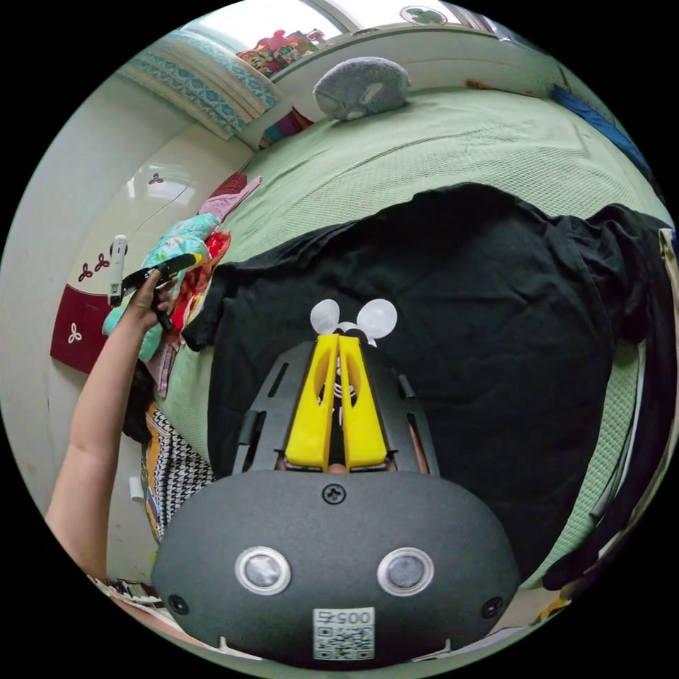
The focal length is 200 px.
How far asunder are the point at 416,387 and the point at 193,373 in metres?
0.585

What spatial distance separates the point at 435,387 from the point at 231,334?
38.3 cm

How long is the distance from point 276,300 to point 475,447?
354 millimetres

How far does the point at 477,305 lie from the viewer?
0.183 meters

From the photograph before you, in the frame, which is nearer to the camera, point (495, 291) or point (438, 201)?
point (495, 291)

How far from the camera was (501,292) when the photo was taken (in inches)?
6.69

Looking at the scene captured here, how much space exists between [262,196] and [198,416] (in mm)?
821

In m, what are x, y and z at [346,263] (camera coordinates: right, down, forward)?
(0.008, -0.118, 0.279)

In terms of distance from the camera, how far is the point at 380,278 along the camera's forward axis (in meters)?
0.253

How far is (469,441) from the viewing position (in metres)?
0.153

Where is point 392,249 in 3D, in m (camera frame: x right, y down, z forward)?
(0.072, -0.131, 0.254)

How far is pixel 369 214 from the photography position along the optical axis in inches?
11.60

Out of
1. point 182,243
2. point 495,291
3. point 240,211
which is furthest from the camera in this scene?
point 240,211

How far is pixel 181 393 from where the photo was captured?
49.3cm

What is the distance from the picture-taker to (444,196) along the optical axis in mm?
216

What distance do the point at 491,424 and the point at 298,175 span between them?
81.1 centimetres

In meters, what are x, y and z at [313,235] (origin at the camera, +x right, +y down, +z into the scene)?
(-0.050, -0.193, 0.323)

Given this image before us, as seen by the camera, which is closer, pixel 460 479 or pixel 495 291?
pixel 460 479

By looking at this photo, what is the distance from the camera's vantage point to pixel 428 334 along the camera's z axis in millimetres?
205

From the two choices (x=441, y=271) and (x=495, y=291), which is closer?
(x=495, y=291)

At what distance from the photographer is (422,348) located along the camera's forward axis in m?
0.205

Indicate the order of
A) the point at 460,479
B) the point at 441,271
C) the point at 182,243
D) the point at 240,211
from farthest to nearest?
the point at 240,211 → the point at 182,243 → the point at 441,271 → the point at 460,479

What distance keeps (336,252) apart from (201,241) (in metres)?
0.594
